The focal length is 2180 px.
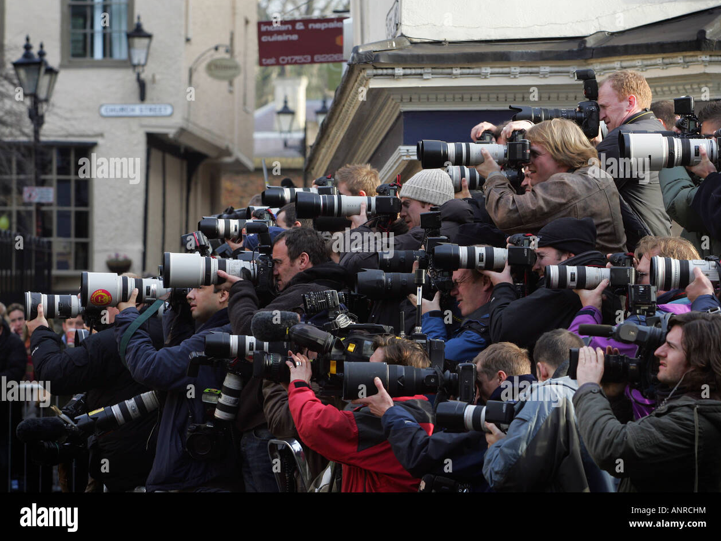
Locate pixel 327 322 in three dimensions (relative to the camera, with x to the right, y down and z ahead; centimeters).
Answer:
(-15, 23, 977)

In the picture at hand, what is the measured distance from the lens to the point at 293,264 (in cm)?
1177

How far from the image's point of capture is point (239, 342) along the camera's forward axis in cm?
1012

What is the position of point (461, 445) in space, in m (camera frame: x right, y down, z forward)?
(0.38, 0.67, 8.35)

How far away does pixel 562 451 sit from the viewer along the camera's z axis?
7.59m

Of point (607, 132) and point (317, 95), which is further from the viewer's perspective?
point (317, 95)

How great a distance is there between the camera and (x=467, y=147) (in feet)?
36.4

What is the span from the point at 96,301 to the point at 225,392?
4.85ft

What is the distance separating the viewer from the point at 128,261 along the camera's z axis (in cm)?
2002

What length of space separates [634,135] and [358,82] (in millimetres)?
9604

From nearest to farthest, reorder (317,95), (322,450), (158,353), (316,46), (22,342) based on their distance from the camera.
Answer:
(322,450) → (158,353) → (22,342) → (316,46) → (317,95)

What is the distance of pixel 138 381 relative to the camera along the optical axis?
37.5ft

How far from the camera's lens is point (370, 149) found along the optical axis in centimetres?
2227

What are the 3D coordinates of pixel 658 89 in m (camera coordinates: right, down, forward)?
(2.26, -1.37, 16.54)

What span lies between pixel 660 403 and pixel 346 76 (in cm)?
1220

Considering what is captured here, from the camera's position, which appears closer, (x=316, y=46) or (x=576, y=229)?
(x=576, y=229)

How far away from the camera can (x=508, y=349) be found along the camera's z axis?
870 centimetres

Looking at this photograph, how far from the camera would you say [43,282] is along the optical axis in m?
30.8

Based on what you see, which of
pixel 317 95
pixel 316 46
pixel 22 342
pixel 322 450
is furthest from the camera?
pixel 317 95

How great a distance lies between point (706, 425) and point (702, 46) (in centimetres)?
912

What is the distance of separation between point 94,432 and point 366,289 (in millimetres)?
3321

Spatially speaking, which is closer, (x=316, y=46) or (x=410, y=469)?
(x=410, y=469)

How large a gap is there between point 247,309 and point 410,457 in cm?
294
